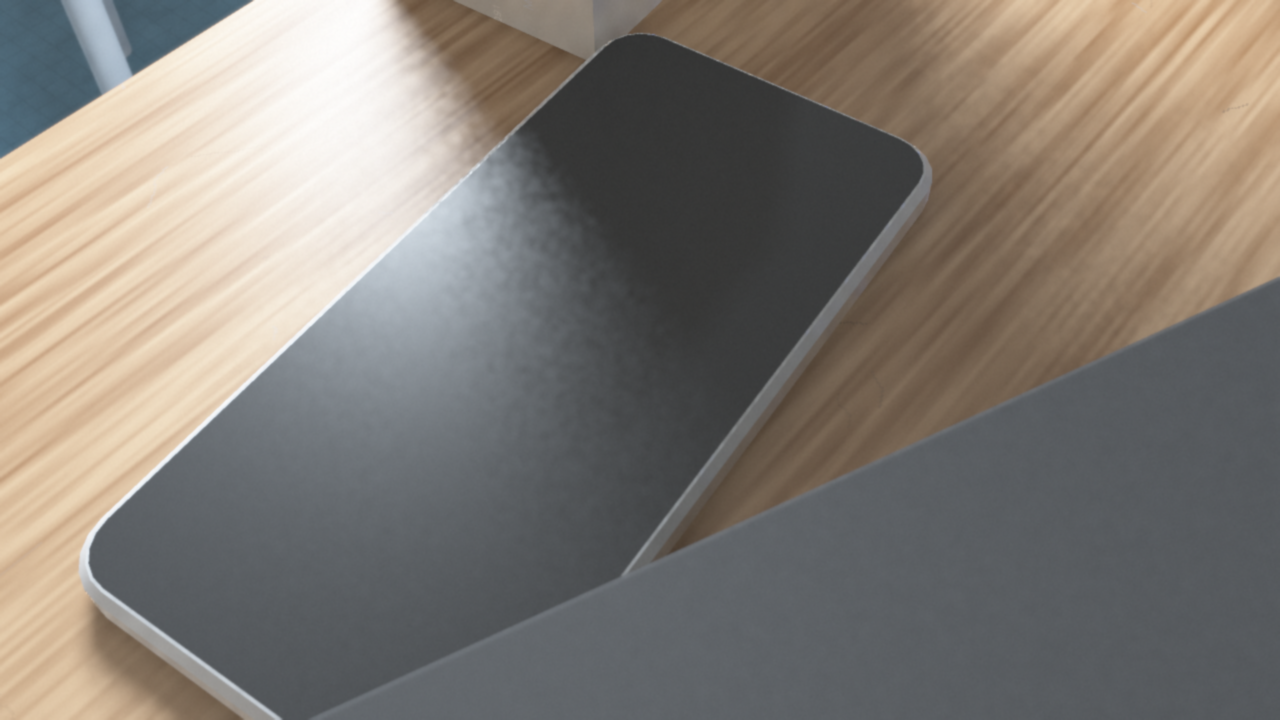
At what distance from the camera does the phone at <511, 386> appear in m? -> Around 0.219m.
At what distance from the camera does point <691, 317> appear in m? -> Around 0.228m.
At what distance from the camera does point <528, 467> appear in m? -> Around 0.209m.
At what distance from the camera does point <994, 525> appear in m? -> Around 0.128m.
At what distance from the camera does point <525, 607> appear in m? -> Around 0.194m.
